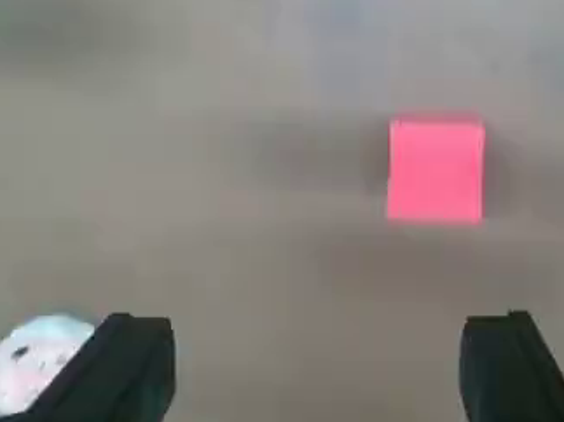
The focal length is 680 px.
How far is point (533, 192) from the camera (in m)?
0.54
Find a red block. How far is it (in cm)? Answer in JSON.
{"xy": [435, 185], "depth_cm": 42.2}
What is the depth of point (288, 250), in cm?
56.0
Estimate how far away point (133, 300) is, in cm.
57.4
